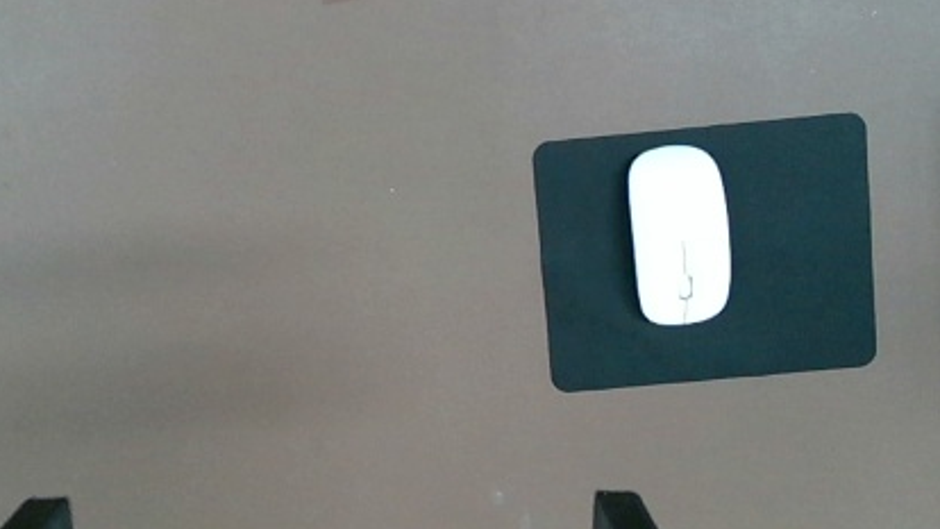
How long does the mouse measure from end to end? Roughly 0.112 m at its longest.
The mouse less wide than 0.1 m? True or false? True
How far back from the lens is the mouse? It's about 0.539 m away.
